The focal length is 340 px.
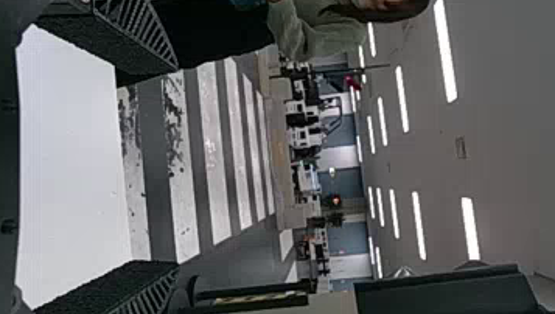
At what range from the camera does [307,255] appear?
26.853 ft

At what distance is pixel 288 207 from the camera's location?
23.235 feet

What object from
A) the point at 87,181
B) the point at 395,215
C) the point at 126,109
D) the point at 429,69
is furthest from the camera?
the point at 395,215

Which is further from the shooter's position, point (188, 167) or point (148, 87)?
point (188, 167)

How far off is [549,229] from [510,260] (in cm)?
72.2

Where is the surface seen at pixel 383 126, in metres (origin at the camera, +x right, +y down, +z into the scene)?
(2.423, -0.693, 7.586)

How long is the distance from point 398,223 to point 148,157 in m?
6.228

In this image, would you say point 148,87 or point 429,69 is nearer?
point 148,87

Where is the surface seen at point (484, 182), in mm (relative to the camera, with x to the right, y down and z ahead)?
(2145, 266, 3333)

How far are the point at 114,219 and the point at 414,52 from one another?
5.598 meters

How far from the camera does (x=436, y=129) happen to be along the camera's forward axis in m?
4.659

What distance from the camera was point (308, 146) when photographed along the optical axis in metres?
7.558

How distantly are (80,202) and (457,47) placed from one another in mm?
4092

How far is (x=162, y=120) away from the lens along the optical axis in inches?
96.31

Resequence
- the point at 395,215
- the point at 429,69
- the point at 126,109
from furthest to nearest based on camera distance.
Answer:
the point at 395,215 → the point at 429,69 → the point at 126,109

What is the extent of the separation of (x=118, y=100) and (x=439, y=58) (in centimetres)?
387.9

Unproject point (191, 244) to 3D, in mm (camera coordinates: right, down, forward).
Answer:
(-656, 681, 2646)

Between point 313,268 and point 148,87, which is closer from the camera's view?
point 148,87

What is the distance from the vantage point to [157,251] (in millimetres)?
2157

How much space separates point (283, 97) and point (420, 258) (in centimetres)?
419.2

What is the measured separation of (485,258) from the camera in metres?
3.462

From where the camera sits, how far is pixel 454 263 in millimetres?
4417

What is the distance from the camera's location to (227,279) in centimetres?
334.5
